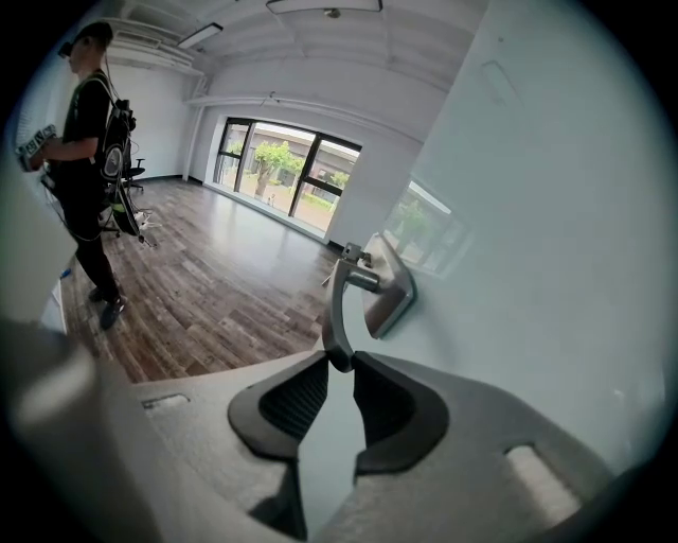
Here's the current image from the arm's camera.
**Question:** what is distance of the spot at [218, 208] to the camera
Reply in plain English.
**Answer:** Maybe 2.21 m.

**Question:** Compared to the spot at [226, 369], how much farther from the lens is the spot at [286, 164]? Reply in plain English.
**Answer:** It's 1.79 m deeper.

**Question:** What's the 3D distance the spot at [358, 178] to the spot at [231, 304]? Reply in plain English.
**Answer:** Around 2.26 m.

